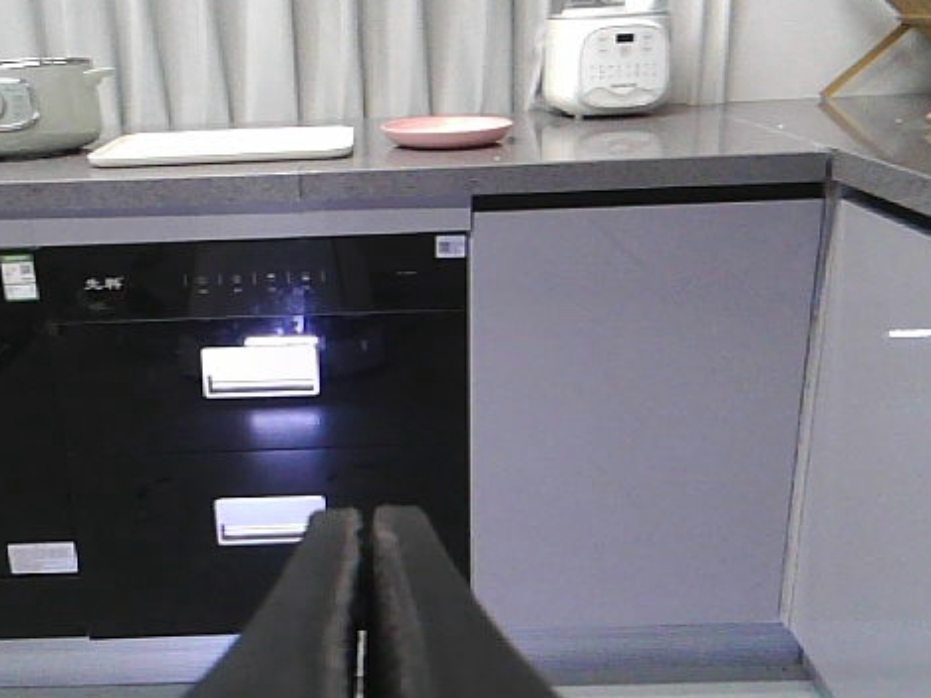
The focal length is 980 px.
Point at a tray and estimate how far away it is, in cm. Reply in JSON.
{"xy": [221, 145], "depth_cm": 145.4}
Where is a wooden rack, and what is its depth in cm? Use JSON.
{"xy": [926, 10], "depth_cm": 160.6}
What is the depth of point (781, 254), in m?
1.304
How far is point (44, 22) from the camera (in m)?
1.860
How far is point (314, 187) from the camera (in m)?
1.278
